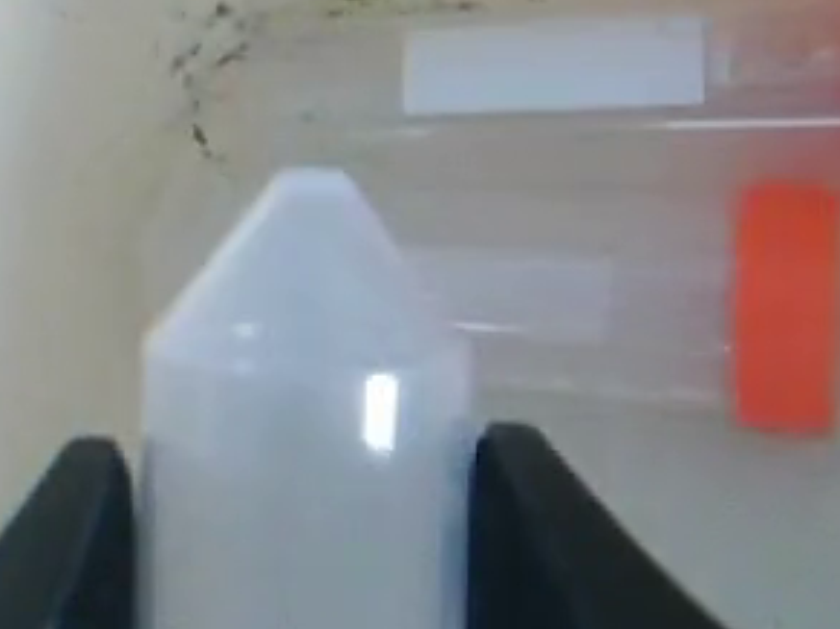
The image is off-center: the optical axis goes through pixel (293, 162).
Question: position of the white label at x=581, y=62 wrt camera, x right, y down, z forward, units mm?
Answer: [47, -16, 230]

